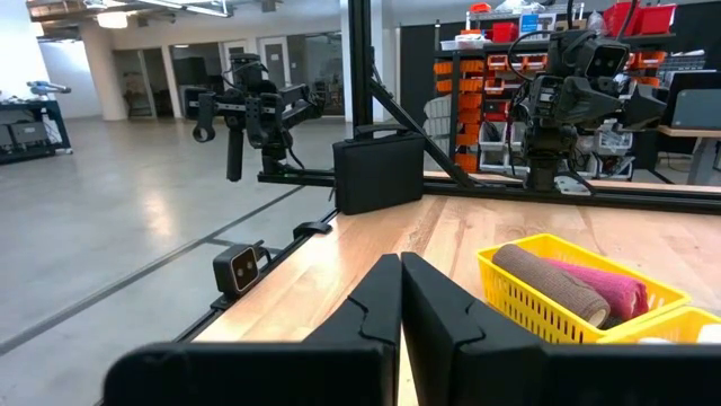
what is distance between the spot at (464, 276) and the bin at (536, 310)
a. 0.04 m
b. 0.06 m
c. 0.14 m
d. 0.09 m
c
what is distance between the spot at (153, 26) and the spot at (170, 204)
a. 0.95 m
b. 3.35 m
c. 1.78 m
b
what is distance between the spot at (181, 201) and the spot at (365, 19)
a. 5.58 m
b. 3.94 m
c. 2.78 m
c
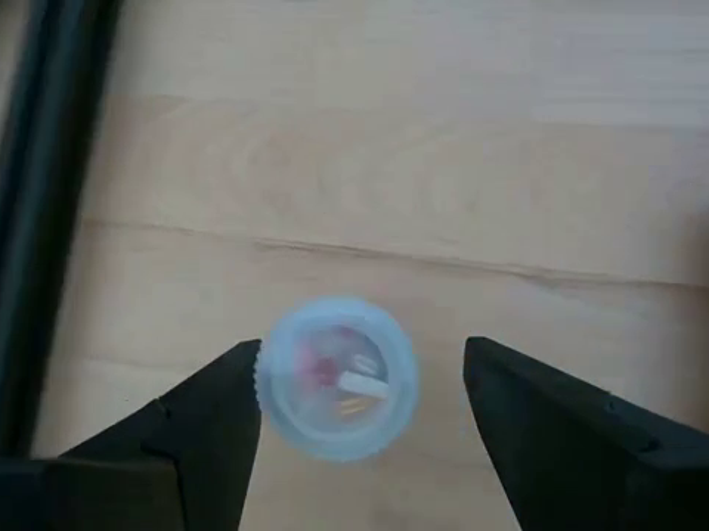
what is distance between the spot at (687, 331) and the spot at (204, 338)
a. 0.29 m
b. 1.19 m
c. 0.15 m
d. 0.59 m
c
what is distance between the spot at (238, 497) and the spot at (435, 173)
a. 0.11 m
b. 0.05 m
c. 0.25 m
a
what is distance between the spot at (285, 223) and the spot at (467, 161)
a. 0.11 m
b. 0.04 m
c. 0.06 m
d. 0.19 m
c
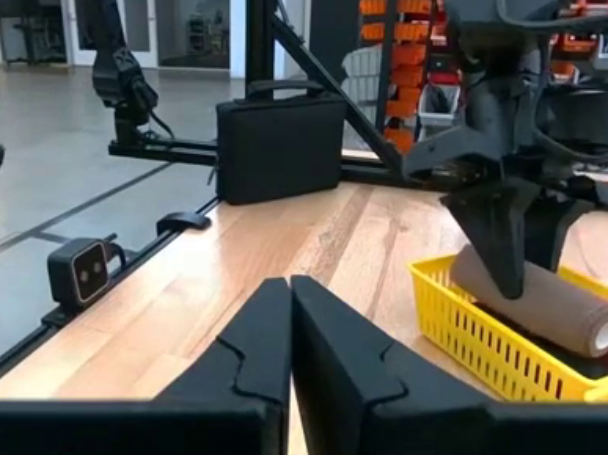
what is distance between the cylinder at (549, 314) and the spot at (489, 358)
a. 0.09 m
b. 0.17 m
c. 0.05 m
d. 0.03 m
c
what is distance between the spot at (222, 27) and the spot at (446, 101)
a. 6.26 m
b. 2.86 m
b
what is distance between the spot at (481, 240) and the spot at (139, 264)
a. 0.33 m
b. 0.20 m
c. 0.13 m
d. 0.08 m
a
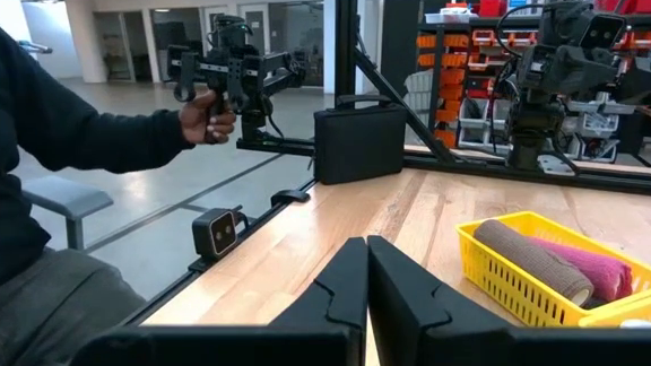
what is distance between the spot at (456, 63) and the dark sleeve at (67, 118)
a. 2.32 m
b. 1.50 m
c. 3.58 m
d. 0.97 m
a
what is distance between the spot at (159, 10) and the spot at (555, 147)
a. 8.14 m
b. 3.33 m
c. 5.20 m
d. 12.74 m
c
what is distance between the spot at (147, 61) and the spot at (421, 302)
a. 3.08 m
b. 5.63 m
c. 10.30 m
b
